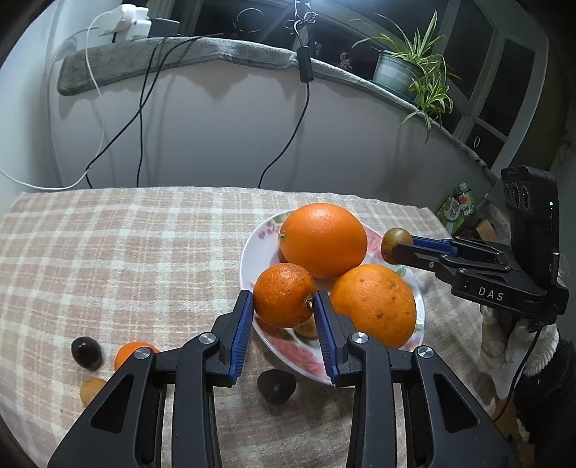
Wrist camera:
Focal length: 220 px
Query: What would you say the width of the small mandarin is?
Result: 33 millimeters
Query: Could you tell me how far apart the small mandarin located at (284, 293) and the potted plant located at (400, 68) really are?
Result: 571 millimeters
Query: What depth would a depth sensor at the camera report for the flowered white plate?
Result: 175 millimeters
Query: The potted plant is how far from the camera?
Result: 356 millimeters
